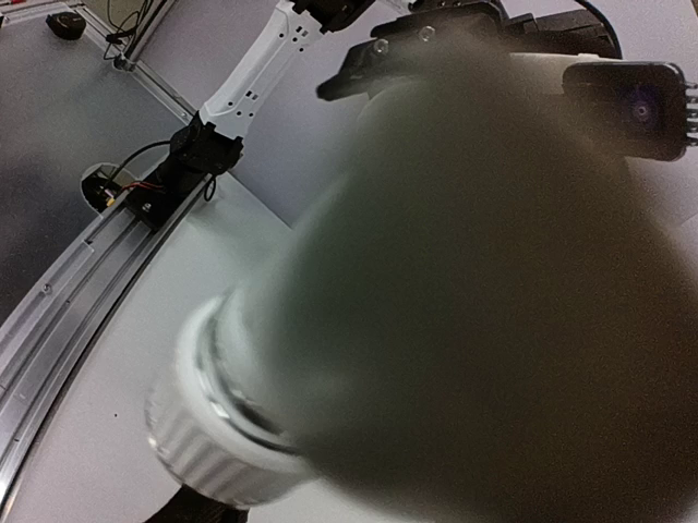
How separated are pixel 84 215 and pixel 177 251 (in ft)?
0.502

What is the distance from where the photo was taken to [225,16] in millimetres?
554

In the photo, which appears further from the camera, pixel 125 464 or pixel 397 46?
pixel 125 464

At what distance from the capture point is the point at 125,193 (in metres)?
0.484

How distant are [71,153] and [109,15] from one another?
0.409m

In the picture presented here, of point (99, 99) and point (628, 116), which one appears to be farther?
point (99, 99)

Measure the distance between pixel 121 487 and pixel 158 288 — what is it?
26.6cm

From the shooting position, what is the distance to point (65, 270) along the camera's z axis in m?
0.362

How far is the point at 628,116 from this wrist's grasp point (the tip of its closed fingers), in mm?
145

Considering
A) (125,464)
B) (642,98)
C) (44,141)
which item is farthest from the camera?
(44,141)

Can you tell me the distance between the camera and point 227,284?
57.3 cm

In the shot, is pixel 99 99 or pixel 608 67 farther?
pixel 99 99

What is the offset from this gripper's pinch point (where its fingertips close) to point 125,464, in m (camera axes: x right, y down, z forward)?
(-0.232, 0.165, 0.224)

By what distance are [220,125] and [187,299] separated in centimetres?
24.3

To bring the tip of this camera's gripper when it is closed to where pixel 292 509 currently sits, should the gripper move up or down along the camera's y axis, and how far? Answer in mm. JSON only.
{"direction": "down", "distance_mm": 288}

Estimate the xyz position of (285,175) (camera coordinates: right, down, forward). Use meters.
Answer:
(-0.111, -0.173, 0.732)

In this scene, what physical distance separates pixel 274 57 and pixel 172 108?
354mm

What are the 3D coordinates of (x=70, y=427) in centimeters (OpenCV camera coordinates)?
(-27.9, 17.0, 29.2)

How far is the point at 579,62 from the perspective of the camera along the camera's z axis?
4.46 inches

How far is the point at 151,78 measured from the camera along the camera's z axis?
62.6cm

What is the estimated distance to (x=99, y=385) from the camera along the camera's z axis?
34.3 centimetres

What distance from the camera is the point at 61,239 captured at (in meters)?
0.374

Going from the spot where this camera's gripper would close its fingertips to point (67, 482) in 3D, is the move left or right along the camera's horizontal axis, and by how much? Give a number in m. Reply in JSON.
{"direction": "left", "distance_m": 0.273}

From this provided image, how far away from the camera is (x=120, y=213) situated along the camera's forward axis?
18.25 inches

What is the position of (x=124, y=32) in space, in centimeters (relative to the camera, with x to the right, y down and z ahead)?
(-41.7, -44.5, 54.8)

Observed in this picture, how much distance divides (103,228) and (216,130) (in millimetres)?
200

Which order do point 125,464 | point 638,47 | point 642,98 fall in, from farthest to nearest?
point 638,47 → point 125,464 → point 642,98
